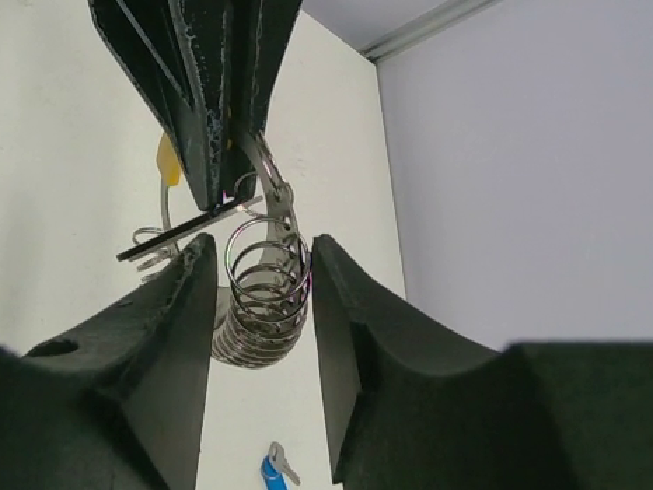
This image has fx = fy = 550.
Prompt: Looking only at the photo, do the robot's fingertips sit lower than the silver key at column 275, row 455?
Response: no

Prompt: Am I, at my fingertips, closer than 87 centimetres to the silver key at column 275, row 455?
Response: yes

